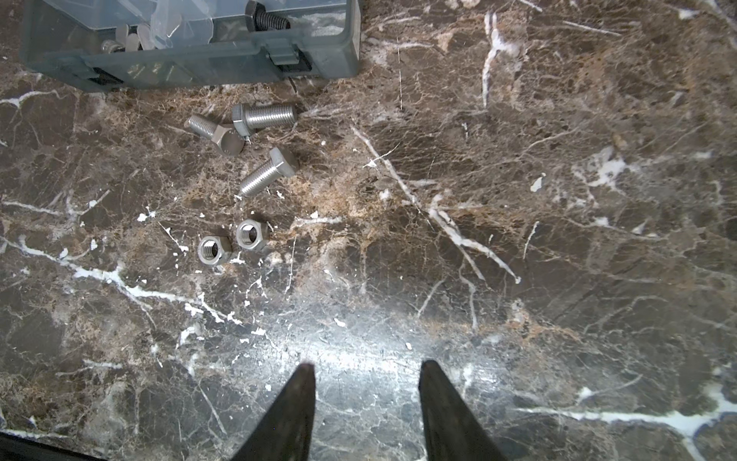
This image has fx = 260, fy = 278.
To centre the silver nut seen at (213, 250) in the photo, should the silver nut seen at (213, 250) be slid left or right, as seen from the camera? right
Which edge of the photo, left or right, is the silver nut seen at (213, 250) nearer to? left
